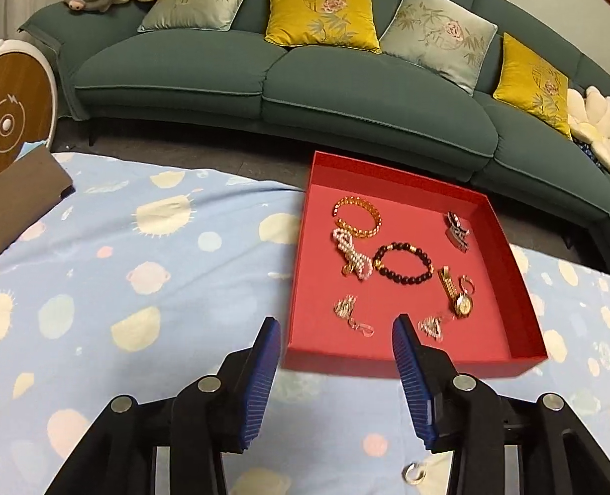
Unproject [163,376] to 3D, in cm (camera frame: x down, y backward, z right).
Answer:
(9.8, -20.6, -11.1)

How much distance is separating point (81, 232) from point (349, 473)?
340mm

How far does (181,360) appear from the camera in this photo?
0.713 feet

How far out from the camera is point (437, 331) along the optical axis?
0.265 metres

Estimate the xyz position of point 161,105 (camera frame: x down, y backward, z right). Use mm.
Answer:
(-418, -777, -437)

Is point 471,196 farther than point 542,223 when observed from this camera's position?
No

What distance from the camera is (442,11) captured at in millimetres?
835

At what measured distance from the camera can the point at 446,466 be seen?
18.1cm

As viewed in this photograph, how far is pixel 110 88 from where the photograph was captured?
72.8 cm

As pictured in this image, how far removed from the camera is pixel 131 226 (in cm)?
28.9

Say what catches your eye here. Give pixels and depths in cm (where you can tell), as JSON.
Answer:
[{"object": "dark clip", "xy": [457, 230], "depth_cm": 35.7}, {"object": "small ring", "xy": [414, 472]}, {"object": "pearl string", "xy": [352, 253]}, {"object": "green sofa", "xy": [337, 89], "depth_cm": 73.2}, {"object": "brown flat board", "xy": [8, 208]}, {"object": "gold bangle", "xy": [357, 215]}]

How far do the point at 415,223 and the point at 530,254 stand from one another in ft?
0.650

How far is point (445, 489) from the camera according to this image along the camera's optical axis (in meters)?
0.167

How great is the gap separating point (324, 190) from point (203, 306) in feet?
0.665

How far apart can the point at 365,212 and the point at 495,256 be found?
16.9cm

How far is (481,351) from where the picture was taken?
25.7 cm

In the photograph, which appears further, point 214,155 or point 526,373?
point 214,155

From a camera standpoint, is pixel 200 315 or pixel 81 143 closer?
pixel 200 315
